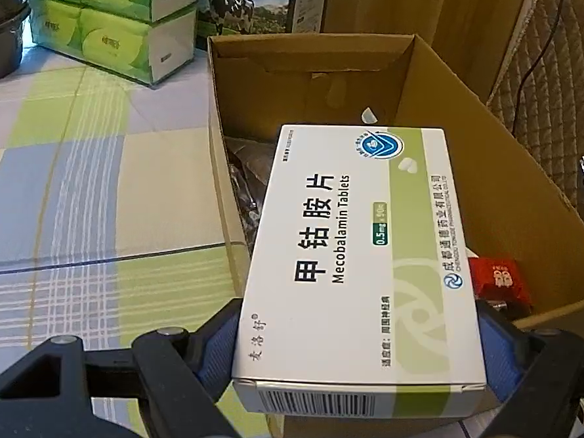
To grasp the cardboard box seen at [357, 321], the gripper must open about 68 mm.
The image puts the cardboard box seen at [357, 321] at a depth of 135 mm.
